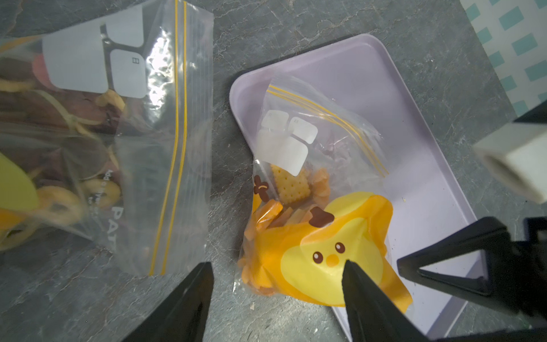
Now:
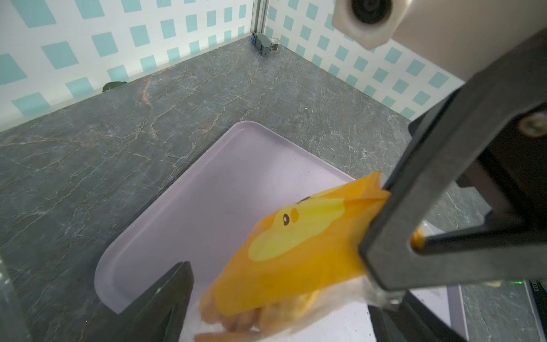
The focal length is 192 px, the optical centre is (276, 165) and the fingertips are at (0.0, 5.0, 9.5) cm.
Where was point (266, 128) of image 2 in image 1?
[388, 56]
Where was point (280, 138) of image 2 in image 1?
[396, 74]
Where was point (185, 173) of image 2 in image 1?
[305, 54]
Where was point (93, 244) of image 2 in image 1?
[228, 68]
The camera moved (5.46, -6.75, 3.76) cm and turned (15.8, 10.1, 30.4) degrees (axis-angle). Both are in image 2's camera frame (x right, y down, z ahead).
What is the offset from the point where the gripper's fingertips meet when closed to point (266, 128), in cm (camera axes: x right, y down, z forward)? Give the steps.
Match in image 1: (388, 56)
Lens distortion: small
Without the rotation = (388, 56) rotated by (-15.8, -10.1, -30.4) degrees = (293, 95)
Shift in y = 95 − 128 = -33 px
Pixels from centre = 95 − 165 = -70 px
Depth = (focal length × move down − pixels from centre × move ahead) ÷ shift = (192 × (-6.75) − (-70) × 3.76) ÷ (-33) = (-1296 − (-263.2)) ÷ (-33) = -1032.8 ÷ (-33) = 31.3 cm
Right of the camera ≈ -1.6 cm
Down from the camera ≈ -5.7 cm
From the fingertips = (right, down, depth) − fingertips = (-1.6, -5.7, 31.3) − (0.0, 5.0, 9.5) = (-1.6, -10.7, 21.8) cm
Between the fingers? no
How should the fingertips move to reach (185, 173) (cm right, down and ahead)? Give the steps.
Match in image 1: (305, 54)
Lens distortion: small, but non-square pixels can throw off triangulation
Estimated depth ≈ 24.4 cm
Right of the camera = (x − centre x) × depth ÷ focal length = (185 − 276) × 24.4 ÷ 192 = -11.6 cm
Down from the camera = (y − centre y) × depth ÷ focal length = (173 − 165) × 24.4 ÷ 192 = 1.0 cm
From the fingertips = (right, down, depth) − fingertips = (-11.6, 1.0, 24.4) − (0.0, 5.0, 9.5) = (-11.6, -4.0, 14.9) cm
Between the fingers? no
